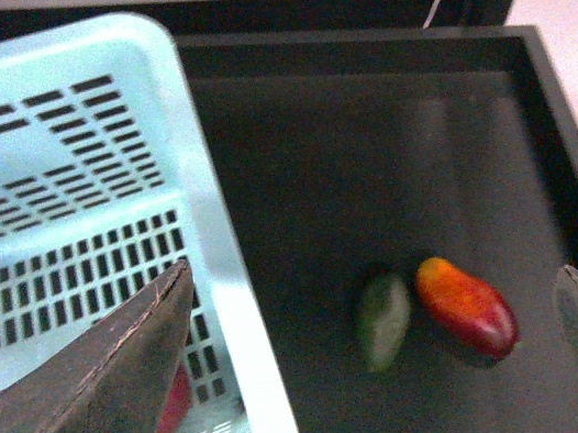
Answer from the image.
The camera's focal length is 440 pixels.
Want the dark bin at (557, 132) farther from the image centre? Push it from which side, left or right?

left

If someone accidentally deleted half the image and the elongated red-orange fruit at (466, 307) vanished, which half went, right or left?

right

